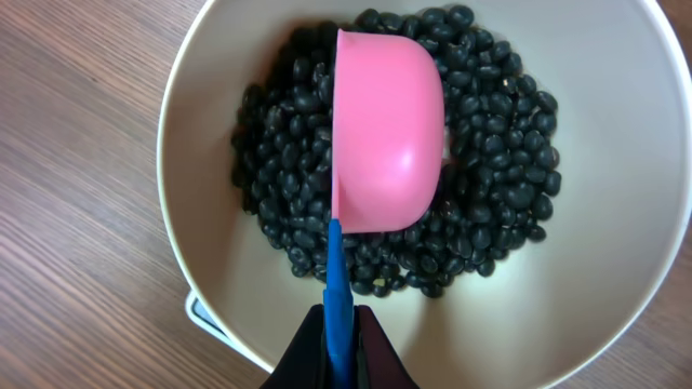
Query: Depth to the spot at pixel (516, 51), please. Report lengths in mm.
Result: 148 mm
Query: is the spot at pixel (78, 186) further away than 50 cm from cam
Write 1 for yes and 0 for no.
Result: 0
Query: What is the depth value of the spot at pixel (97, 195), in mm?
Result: 240 mm
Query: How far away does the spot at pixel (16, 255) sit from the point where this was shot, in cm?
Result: 25.4 cm
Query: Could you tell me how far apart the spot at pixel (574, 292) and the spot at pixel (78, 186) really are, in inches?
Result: 11.6 in
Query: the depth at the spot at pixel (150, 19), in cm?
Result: 22.3 cm
